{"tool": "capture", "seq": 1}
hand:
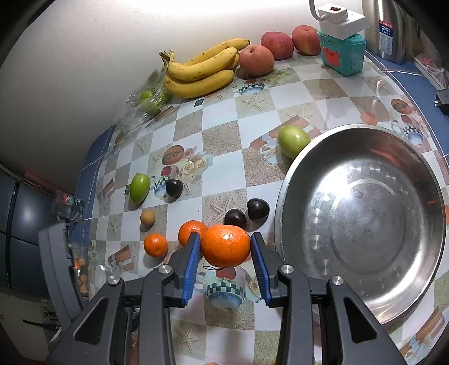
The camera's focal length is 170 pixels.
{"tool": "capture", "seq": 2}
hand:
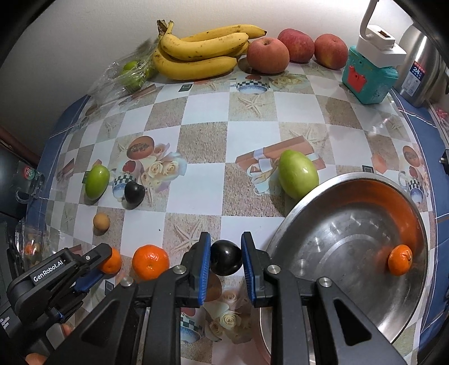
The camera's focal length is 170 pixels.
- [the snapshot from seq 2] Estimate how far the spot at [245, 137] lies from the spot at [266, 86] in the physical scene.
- Approximately 10.8 centimetres.
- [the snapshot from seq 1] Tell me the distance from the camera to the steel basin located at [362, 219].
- Approximately 15.1 centimetres.
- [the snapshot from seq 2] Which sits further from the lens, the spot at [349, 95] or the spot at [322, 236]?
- The spot at [349, 95].
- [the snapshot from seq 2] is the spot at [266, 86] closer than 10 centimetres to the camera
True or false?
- False.
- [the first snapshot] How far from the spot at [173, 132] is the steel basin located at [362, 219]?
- Approximately 36.0 centimetres.
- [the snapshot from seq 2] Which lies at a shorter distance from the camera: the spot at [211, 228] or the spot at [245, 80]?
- The spot at [211, 228].
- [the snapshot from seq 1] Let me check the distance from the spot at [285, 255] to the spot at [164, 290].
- Approximately 12.1 centimetres.
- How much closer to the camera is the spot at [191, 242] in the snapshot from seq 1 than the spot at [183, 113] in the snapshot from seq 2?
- 13.0 centimetres.
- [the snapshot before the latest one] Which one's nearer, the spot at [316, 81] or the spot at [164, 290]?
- The spot at [164, 290].
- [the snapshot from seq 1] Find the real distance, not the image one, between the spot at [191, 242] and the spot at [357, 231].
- Approximately 17.9 centimetres.
